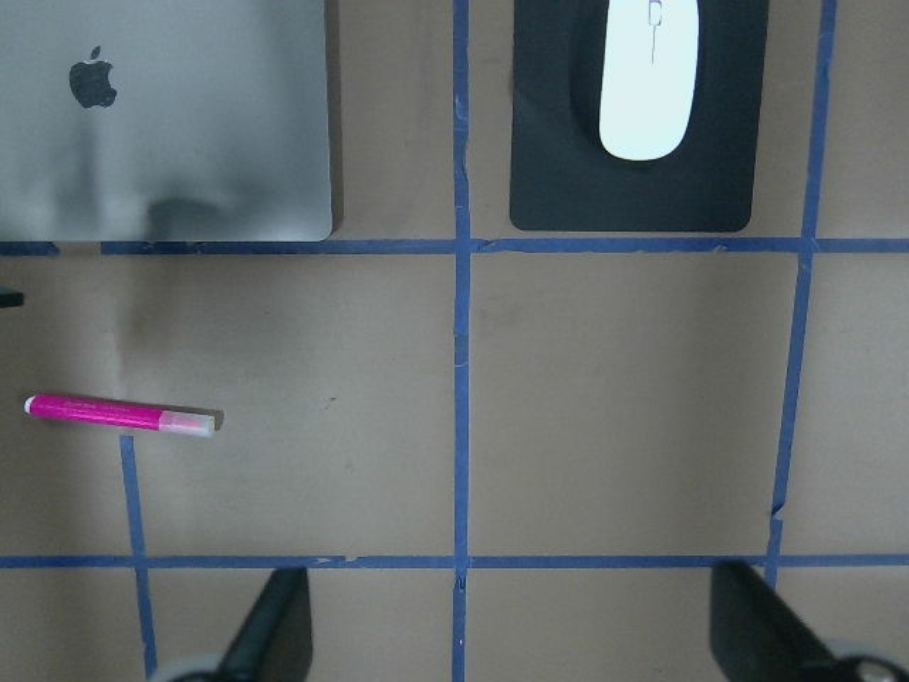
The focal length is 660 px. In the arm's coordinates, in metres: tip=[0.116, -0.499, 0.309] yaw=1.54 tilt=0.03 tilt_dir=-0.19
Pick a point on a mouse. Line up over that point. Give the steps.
Mouse: at (651, 34)
Spot straight below the gripper: (477, 360)
Gap right in the picture: about 0.110 m
Gap up in the picture: about 0.208 m
Picture right, in the arm's axes = (cos(yaw), sin(yaw)) = (cos(1.54), sin(1.54)) = (0.031, 1.000)
Picture up, in the arm's axes = (-sin(yaw), cos(yaw)) = (-1.000, 0.031)
Move = gap right * picture right + gap up * picture up = 0.110 * (0.031, 1.000) + 0.208 * (-1.000, 0.031) = (-0.205, 0.116) m
New position = tip + move = (0.116, -0.499) + (-0.205, 0.116) = (-0.089, -0.383) m
Length of the move = sqrt((-0.205)^2 + 0.116^2) = 0.236 m
Lined up to begin with (within 0.02 m)? 0.236 >= 0.02, so no
